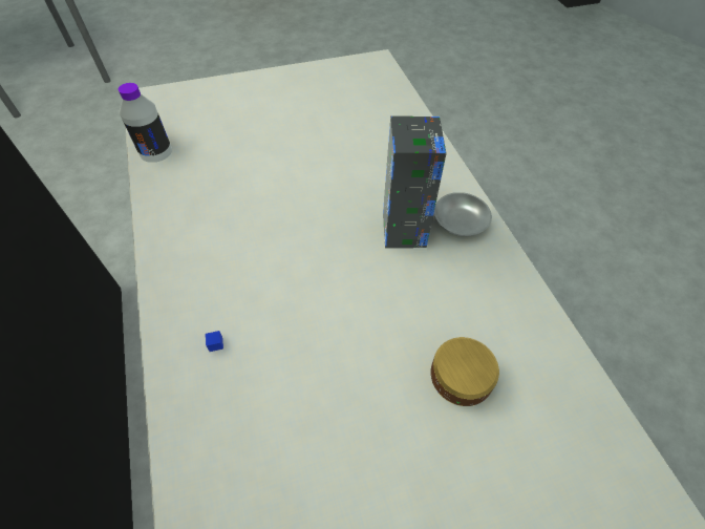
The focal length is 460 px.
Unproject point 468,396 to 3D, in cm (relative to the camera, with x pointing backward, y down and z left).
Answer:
(-56.6, 16.2, -14.5)

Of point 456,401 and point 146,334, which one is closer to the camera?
point 456,401

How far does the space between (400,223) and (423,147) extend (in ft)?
0.45

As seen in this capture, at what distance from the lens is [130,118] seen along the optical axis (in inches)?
30.86

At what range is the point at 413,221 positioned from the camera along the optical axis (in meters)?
0.69

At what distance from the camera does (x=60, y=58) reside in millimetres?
2219

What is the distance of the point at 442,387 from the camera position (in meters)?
0.58

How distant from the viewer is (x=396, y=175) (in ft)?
2.02

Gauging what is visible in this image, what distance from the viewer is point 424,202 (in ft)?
2.15

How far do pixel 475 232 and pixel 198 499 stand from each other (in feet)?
1.76

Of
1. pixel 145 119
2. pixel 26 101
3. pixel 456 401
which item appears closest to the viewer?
pixel 456 401

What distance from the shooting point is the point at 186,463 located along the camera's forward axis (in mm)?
557

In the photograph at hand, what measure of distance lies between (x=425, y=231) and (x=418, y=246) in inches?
1.47

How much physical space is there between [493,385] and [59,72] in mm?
2390

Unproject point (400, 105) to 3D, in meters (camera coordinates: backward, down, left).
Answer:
(-0.964, -0.332, -0.103)

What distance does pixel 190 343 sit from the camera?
648 millimetres

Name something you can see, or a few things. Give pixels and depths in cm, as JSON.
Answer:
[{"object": "bowl", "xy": [463, 214], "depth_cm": 78.1}, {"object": "bottle", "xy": [144, 124], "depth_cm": 79.6}, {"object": "can", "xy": [464, 372], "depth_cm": 58.3}, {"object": "cube", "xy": [214, 341], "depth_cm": 62.8}]

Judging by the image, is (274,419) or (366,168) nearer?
(274,419)
